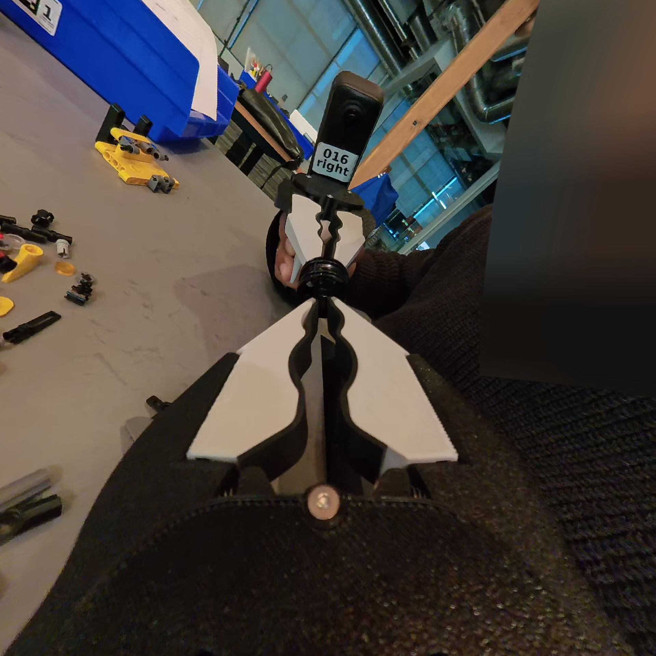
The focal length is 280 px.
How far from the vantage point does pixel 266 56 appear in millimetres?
4931

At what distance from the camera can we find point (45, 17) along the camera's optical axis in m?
0.267

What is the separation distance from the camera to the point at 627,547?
0.109m

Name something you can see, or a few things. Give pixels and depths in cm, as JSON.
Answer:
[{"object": "yellow assembly", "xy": [135, 160], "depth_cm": 25.9}, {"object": "grey table", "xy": [160, 301], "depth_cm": 18.3}, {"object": "blue bin", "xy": [117, 64], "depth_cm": 28.7}, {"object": "small black wheel", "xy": [322, 275], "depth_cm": 16.2}, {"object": "dark knitted sleeve", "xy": [532, 461], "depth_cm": 14.8}]

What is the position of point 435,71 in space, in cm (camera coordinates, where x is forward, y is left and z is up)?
(342.9, -134.3, 319.9)

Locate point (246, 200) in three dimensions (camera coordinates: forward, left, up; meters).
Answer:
(0.450, 0.133, 0.209)

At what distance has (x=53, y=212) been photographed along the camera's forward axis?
0.167 metres

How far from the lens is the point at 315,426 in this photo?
0.218m

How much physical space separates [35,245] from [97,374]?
0.074 metres

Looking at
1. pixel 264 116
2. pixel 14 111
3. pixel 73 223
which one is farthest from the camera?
pixel 264 116

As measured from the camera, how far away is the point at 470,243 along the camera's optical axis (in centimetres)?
29.1

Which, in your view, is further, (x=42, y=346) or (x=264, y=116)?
(x=264, y=116)

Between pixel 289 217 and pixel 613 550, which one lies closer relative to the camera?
pixel 613 550

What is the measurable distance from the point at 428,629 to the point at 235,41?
7.014 meters

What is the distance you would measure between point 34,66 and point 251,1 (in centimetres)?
658.9

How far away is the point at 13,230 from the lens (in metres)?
0.138

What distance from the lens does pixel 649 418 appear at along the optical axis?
4.92 inches

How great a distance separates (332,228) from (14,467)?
0.719ft
